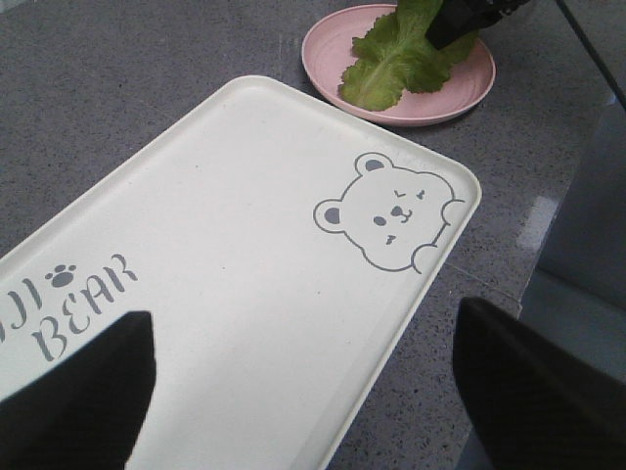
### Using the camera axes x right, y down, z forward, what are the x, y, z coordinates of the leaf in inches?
(3.9, -6.2, 19.4)

